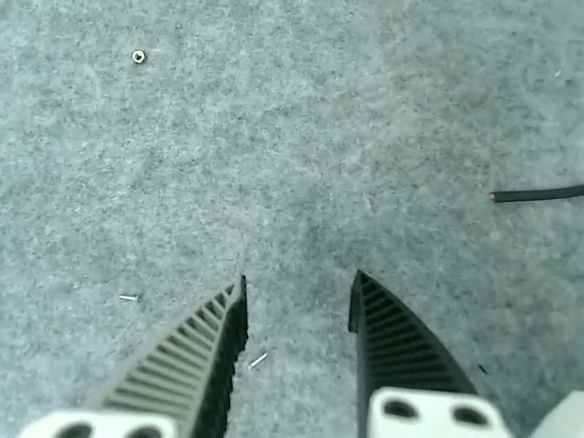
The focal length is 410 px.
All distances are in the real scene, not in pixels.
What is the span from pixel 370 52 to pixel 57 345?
0.183 m

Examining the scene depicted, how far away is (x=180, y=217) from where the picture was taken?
0.177 m

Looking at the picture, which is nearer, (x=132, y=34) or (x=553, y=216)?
(x=553, y=216)

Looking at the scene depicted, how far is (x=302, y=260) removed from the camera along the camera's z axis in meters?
0.171

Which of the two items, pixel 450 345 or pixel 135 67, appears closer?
pixel 450 345

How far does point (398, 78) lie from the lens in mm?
180

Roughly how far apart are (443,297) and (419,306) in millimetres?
10

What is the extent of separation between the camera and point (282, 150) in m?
0.178

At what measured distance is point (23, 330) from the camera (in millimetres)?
174

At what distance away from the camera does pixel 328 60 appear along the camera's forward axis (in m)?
0.183

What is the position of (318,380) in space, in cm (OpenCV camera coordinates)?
(1.2, 6.4, 16.4)

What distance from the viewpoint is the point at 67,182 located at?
0.597ft

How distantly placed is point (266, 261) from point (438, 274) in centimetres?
7.0

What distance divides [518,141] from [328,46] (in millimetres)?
91

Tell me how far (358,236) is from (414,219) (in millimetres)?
24

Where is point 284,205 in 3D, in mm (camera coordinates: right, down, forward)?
(-2, -6, 175)

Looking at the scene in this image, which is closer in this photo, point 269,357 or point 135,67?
point 269,357

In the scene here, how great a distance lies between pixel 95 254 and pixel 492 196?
0.553ft

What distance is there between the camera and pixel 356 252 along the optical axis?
0.559 ft

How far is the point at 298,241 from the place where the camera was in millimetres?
172

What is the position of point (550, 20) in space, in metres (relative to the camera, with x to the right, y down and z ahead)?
(0.114, -0.087, 0.180)
